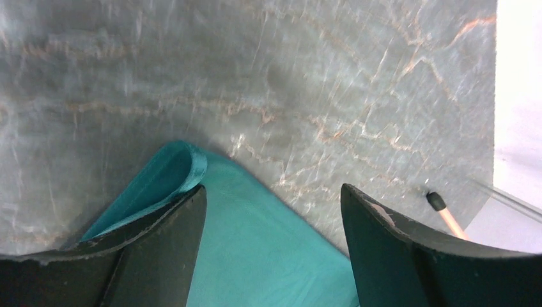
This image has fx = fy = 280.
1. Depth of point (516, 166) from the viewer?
~0.604 m.
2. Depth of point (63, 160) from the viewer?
~0.104 m.
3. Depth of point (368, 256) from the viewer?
~0.103 m.
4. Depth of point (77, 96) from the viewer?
~0.097 m.
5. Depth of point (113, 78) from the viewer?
~0.101 m.
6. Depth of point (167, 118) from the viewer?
~0.121 m.
